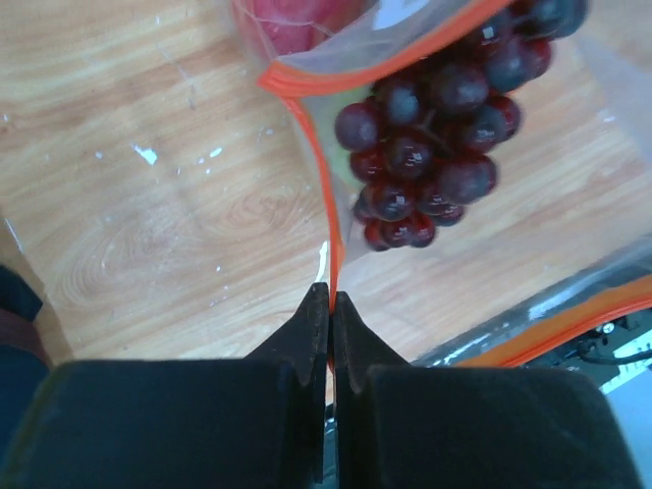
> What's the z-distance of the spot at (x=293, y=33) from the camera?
23.1 cm.
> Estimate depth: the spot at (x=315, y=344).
9.1 cm.
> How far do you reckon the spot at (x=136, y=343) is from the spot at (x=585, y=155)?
38.4 cm.
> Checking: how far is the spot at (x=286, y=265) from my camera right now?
28.9 cm.
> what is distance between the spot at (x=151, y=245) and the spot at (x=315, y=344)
20.9 cm.
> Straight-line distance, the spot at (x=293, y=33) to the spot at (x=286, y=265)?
15.0 cm.
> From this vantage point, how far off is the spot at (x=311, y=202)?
28.4 cm.
